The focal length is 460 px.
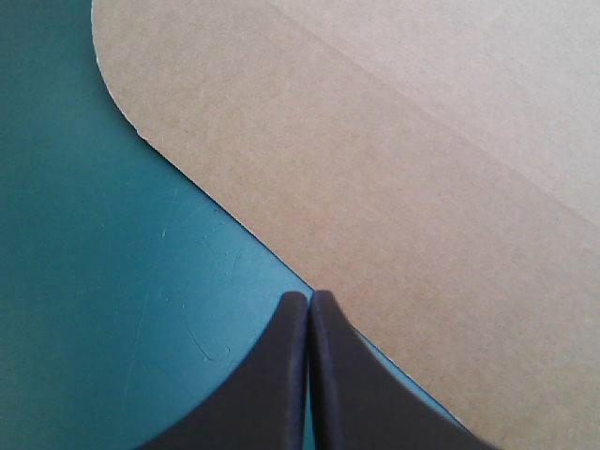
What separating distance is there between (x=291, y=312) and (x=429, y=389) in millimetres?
131

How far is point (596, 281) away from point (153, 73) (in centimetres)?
25.9

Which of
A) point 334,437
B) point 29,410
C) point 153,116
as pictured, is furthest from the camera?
point 153,116

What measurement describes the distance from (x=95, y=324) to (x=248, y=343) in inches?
2.90

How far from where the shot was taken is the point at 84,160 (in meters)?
0.255

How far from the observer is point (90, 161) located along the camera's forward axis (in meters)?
0.254

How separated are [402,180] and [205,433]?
0.197m

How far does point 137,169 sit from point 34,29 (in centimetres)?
12.4

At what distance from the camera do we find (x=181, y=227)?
0.239 meters

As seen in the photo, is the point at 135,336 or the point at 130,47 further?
the point at 130,47

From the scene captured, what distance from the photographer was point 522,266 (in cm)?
22.4

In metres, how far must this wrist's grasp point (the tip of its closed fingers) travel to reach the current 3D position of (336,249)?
0.110

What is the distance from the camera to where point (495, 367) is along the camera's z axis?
0.682ft

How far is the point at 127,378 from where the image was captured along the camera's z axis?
0.212m

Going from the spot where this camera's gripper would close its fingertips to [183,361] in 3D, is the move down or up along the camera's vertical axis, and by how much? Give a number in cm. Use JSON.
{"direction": "down", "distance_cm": 4.1}

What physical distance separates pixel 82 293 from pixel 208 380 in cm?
7.5

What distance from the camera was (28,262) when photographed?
23.3 centimetres

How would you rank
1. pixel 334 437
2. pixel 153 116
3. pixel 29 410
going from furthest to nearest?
pixel 153 116 → pixel 29 410 → pixel 334 437

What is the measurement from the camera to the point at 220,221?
23.9cm

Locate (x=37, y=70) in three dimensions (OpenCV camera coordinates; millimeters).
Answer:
(-155, -79, 278)

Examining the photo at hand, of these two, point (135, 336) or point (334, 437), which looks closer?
point (334, 437)

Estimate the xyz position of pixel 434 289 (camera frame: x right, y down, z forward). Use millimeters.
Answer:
(65, 41, 221)

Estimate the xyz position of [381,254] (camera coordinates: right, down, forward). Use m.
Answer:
(0.041, 0.025, 0.229)

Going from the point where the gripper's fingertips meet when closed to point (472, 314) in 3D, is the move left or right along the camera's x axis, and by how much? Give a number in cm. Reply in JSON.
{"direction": "right", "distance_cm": 7.9}

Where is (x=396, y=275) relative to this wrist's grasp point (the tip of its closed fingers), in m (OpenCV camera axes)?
(0.046, 0.003, 0.102)

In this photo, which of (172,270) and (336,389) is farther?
(172,270)

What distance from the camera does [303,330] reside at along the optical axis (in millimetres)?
97
